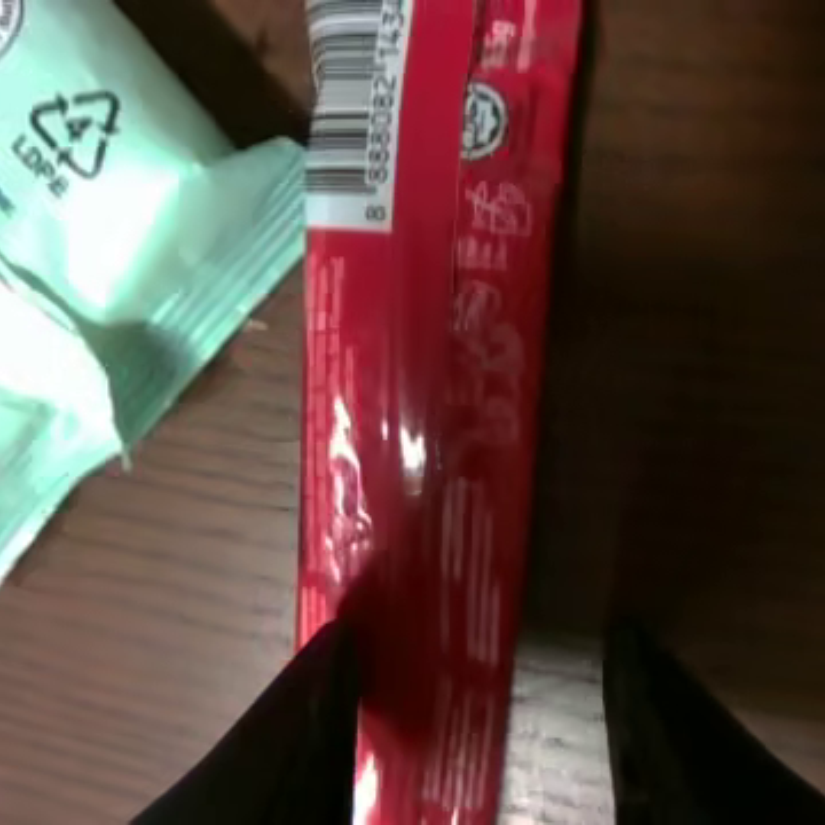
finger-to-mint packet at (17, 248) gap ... 0.07 m
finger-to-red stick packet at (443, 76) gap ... 0.07 m
